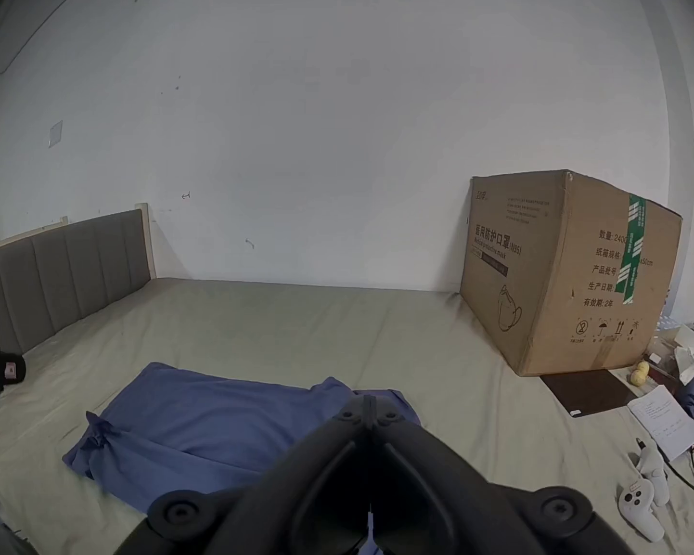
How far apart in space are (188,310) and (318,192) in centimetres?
67.0

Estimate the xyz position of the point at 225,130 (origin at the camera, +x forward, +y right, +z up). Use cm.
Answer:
(101.6, -53.4, 63.5)

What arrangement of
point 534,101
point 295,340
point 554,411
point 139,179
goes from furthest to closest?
1. point 139,179
2. point 534,101
3. point 295,340
4. point 554,411

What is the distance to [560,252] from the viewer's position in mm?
459

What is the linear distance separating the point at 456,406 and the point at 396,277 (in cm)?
72.6

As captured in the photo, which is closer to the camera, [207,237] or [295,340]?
[295,340]

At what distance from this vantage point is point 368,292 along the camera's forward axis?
3.553 feet

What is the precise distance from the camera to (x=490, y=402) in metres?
0.48

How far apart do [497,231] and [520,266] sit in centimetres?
19.3

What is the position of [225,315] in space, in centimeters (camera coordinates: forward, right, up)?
(84.5, -40.0, -12.2)

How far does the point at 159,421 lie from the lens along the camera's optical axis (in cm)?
39.4

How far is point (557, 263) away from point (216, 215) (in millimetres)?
1251

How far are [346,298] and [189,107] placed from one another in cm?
113.9

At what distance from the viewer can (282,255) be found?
3.814 ft

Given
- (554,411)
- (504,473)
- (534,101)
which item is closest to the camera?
(504,473)

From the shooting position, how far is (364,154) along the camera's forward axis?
3.321 ft

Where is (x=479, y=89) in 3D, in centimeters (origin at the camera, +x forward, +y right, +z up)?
(86.9, 52.9, 78.2)

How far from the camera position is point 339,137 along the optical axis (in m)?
1.00

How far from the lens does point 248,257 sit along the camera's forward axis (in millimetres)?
1177

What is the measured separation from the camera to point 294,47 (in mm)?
883

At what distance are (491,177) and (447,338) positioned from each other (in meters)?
0.57

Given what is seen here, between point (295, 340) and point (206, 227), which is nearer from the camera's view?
point (295, 340)

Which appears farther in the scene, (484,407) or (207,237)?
(207,237)
